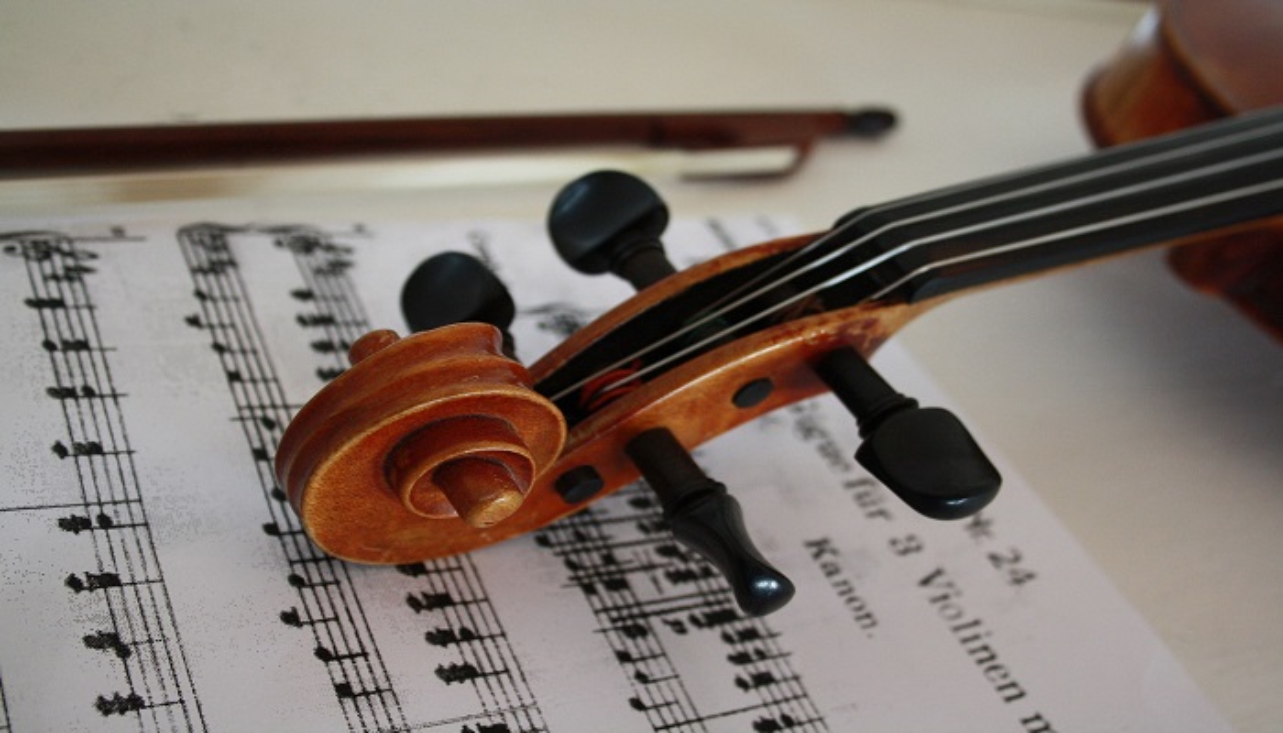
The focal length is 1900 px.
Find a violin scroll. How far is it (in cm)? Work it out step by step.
Location: (416, 444)
Opposite edges: (296, 506), (530, 389)
Apparent size = √((530 - 296)² + (506 - 389)²) = 262 px
Physical size ≈ 4.6 cm
Depth = focal length × physical size / apparent size = 1900 × 4.6 / 262 = 33.4 cm
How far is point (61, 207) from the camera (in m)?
0.417
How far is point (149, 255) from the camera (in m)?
0.415
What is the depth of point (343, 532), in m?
0.353
